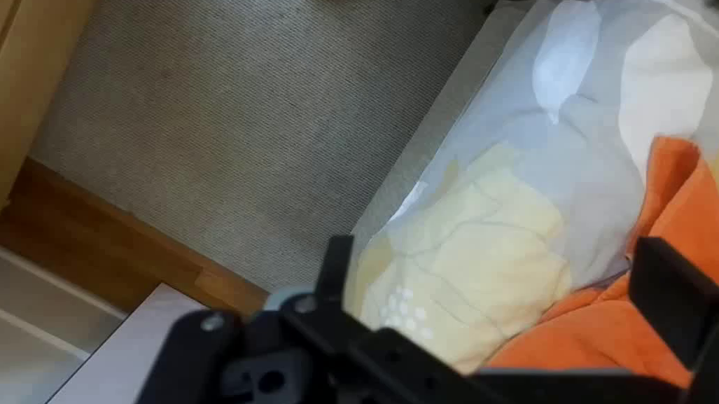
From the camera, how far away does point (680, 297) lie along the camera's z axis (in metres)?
0.13

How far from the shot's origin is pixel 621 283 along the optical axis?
517 millimetres

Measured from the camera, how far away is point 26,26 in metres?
0.99

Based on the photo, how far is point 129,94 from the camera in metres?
1.19

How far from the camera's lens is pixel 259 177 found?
4.039 ft

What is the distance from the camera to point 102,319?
122.2cm

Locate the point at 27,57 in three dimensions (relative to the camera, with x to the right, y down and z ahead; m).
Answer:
(-0.639, -0.279, 1.040)

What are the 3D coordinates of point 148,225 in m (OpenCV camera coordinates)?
(-0.505, 0.056, 1.272)

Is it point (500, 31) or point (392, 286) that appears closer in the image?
point (392, 286)

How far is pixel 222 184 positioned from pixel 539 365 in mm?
907

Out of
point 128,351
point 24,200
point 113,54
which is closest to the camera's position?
point 128,351

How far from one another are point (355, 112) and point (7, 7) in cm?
65.8

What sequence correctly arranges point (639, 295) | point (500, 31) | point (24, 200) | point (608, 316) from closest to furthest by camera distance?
point (639, 295)
point (608, 316)
point (500, 31)
point (24, 200)

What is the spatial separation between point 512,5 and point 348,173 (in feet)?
1.79

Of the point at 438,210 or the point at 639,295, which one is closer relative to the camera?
the point at 639,295

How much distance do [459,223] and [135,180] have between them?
3.042ft

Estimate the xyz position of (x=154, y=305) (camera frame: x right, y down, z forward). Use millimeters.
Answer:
(-470, 239, 1220)

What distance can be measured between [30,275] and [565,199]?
47.51 inches

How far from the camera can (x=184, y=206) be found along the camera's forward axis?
125.8 centimetres

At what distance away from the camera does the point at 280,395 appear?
4.59 inches

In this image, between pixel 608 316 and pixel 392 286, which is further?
pixel 392 286

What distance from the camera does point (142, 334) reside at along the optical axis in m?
1.13

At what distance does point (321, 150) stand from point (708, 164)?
0.83 meters
